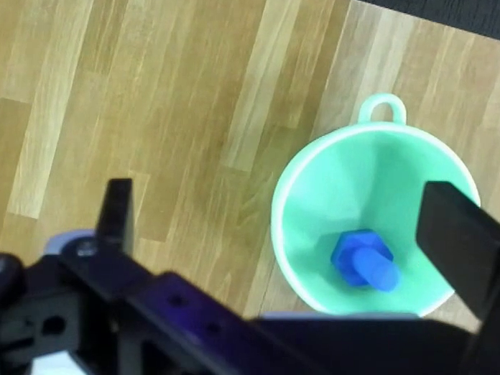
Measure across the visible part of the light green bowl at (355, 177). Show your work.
True size ≈ 15.7 cm
Edges: (301, 297), (450, 148)
Size in the image = √((450 - 301)² + (297 - 148)²) = 211 px
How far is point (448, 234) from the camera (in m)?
0.144
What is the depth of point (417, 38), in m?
0.437
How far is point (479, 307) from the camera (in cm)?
13.0
